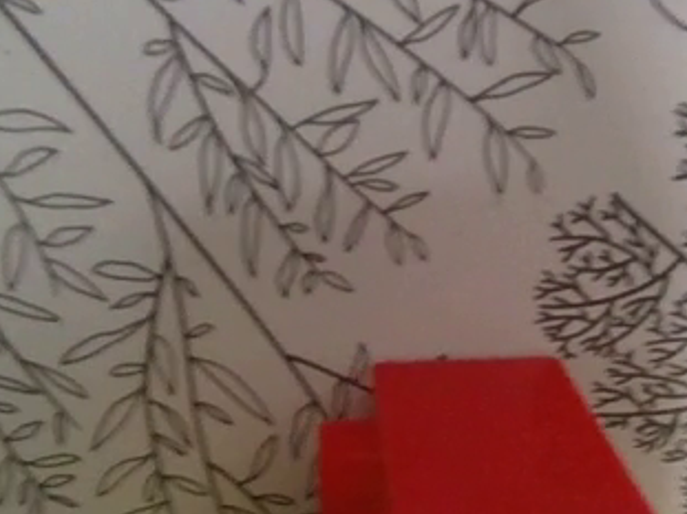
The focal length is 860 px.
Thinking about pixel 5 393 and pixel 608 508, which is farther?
pixel 5 393

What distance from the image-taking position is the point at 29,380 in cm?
8.5

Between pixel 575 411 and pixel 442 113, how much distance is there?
1.17 inches

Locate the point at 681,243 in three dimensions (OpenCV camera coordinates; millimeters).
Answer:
(34, -1, 82)

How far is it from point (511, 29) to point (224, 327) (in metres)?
0.038

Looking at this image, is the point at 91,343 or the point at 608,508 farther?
the point at 91,343

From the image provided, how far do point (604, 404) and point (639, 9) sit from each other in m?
0.040

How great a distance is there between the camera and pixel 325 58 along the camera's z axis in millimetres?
76

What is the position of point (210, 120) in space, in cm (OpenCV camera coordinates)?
(-1.1, -1.2, 7.8)

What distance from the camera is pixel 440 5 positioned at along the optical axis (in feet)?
0.247

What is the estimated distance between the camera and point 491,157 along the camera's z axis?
0.261 ft

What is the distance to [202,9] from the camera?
7.5cm

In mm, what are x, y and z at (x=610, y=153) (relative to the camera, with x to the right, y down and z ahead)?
(25, -10, 79)

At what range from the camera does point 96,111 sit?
7.7 cm

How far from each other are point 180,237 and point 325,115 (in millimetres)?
17

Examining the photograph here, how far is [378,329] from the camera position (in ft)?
0.277

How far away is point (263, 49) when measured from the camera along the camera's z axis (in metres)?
0.076

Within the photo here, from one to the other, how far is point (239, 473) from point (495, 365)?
28mm

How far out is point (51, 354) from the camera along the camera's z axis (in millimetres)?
84

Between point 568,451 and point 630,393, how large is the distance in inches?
0.80
